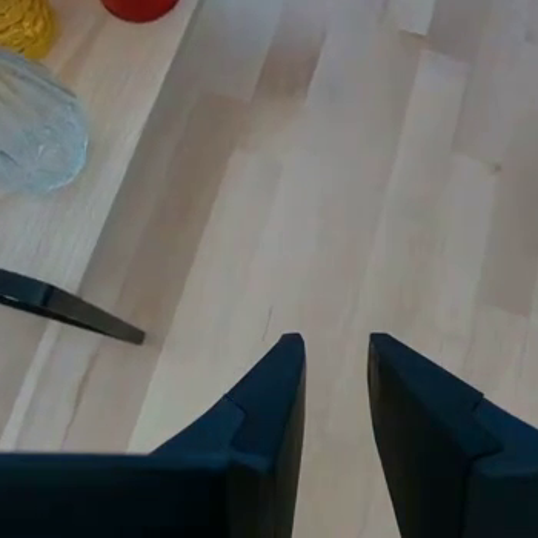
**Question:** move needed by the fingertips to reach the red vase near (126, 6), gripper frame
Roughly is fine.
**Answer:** 10 centimeters left, 10 centimeters up, 23 centimeters forward

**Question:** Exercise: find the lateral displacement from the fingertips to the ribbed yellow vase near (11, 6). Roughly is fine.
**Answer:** 16 centimeters left

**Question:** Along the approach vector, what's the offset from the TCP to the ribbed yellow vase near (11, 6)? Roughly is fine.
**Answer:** 19 centimeters

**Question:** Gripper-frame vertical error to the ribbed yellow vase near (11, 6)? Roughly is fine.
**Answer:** 10 centimeters up

